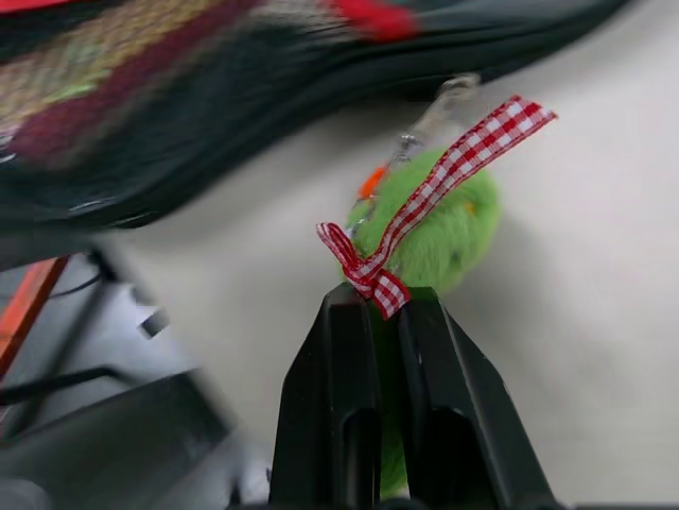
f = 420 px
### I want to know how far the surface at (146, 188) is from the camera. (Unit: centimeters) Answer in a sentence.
The depth at the surface at (146, 188) is 11.7 cm.

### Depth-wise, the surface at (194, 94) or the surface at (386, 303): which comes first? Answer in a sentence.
Comparing the surface at (194, 94) with the surface at (386, 303), the nearer to the camera is the surface at (386, 303).

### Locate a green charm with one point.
(452, 228)

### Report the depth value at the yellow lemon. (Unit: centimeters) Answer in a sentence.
I'd need a view that shows the yellow lemon, and this one doesn't.

